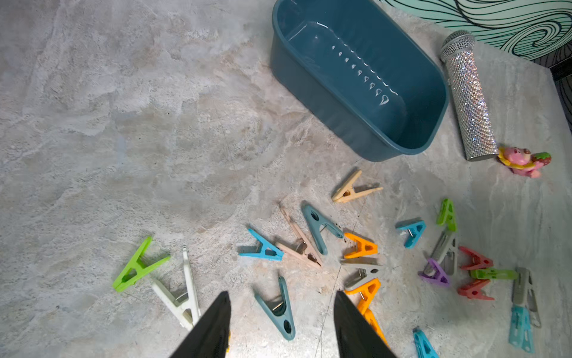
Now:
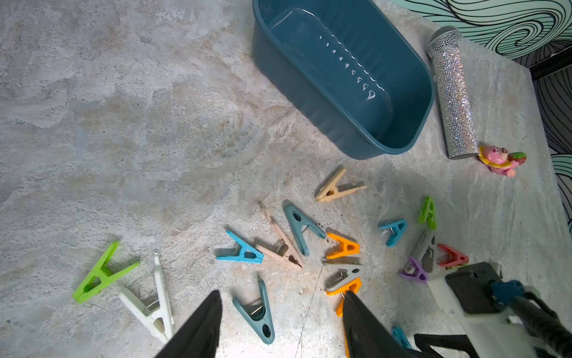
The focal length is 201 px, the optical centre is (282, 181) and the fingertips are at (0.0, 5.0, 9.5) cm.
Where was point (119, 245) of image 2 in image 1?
[152, 241]
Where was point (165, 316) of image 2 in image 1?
[193, 308]
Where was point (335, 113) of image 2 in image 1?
[350, 117]
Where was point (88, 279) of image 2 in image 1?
[125, 271]
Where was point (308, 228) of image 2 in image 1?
[326, 228]
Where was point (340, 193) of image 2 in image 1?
[357, 194]
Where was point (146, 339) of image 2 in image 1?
[175, 329]
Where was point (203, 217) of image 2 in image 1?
[227, 216]
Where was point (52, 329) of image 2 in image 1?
[94, 316]
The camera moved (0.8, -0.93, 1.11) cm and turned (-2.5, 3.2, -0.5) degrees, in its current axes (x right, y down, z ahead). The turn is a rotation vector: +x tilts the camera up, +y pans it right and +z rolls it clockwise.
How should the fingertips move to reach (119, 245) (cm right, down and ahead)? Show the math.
In image 1: (152, 241)
Lens distortion: small
With the camera's turn undone = (152, 241) rotated by (2.5, -3.2, 0.5) degrees = (137, 232)
Parallax in x = 137 - 119 = 18 px
Pixels from centre = 137 - 282 = -145 px
Depth = (focal length * move right - pixels from centre * move ahead) / parallax = (201 * 0.8 - (-145) * 1.11) / 18 = (160.8 - (-160.95)) / 18 = 321.75 / 18 = 17.9 cm
Right of the camera: about -14.6 cm
Down from the camera: about 5.4 cm
From the fingertips = (right, down, depth) - fingertips = (-14.6, 5.4, 17.9) - (0.0, 5.0, 9.5) = (-14.6, 0.4, 8.4) cm
Between the fingers? no
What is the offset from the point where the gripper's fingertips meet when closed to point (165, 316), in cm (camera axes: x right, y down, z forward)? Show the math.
In image 1: (193, 308)
Lens distortion: small
With the camera's turn undone = (193, 308) rotated by (2.5, -3.2, 0.5) degrees = (181, 298)
Parallax in y = 298 - 316 = -18 px
Pixels from centre = 298 - 181 = 117 px
Depth = (focal length * move down - pixels from centre * move ahead) / parallax = (201 * (-0.93) - 117 * 1.11) / (-18) = (-186.93 - 129.87) / (-18) = -316.8 / (-18) = 17.6 cm
Right of the camera: about -10.3 cm
Down from the camera: about 11.1 cm
From the fingertips = (right, down, depth) - fingertips = (-10.3, 11.1, 17.6) - (0.0, 5.0, 9.5) = (-10.3, 6.1, 8.1) cm
Between the fingers? no
